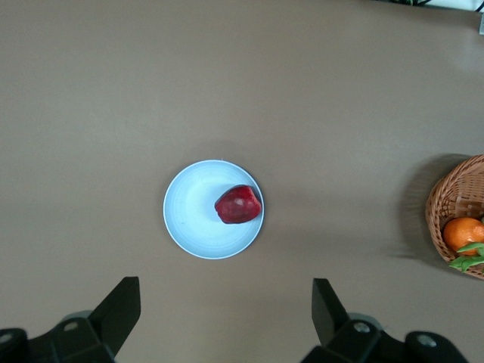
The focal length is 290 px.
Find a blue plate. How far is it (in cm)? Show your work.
Position in the image: (195, 227)
Edges: (213, 160), (213, 259)
Size in pixels = 259 - 160 = 99 px
Actual size ≈ 19.6 cm
Depth = focal length · actual size / size in pixels = 290 · 19.6 / 99 = 57.4 cm
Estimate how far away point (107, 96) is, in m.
0.579
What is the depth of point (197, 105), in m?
0.588
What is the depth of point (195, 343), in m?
0.626
